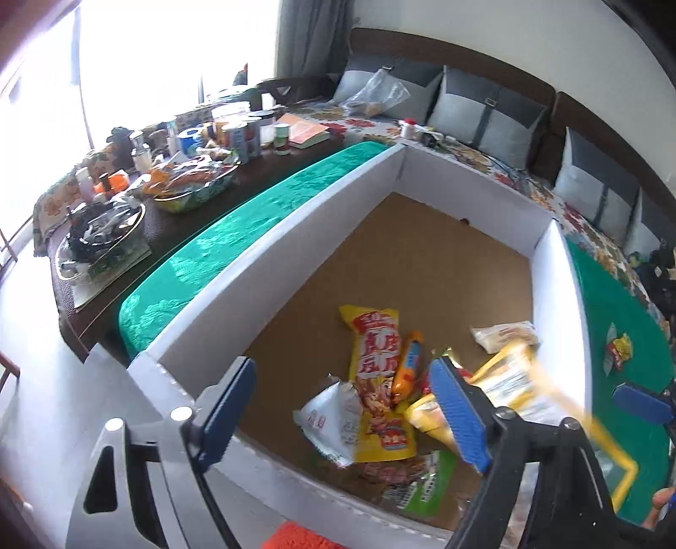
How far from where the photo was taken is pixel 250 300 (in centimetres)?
20.2

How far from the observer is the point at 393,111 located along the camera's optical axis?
1.09 meters

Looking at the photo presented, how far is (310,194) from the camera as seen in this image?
0.43m

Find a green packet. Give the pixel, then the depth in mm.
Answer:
(423, 486), 153 mm

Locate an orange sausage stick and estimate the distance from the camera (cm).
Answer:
(410, 363), 20.7 cm

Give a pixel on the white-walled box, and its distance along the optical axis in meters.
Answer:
(271, 254), 0.200 meters

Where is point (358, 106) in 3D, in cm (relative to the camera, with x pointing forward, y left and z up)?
(107.8, -9.1, 93.1)

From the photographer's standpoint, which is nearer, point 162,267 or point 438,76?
point 162,267

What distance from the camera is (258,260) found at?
0.618ft

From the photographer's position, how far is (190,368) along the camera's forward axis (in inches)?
6.16

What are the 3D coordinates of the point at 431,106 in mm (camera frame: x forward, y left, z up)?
(1072, -480, 983)

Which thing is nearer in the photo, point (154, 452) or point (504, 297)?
point (154, 452)

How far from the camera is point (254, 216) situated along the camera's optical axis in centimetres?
37.3

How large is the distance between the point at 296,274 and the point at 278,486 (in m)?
0.20

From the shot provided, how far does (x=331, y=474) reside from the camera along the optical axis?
168 millimetres

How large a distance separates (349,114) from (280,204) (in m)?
1.02

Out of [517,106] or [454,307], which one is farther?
[517,106]

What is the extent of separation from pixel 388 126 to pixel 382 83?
1.031 feet

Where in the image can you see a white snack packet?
(334, 418)

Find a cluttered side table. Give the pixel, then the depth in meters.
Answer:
(252, 172), 0.603 meters

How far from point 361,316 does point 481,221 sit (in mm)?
312

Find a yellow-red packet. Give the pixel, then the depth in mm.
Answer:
(376, 380), 199 mm

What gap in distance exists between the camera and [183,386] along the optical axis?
0.15 m
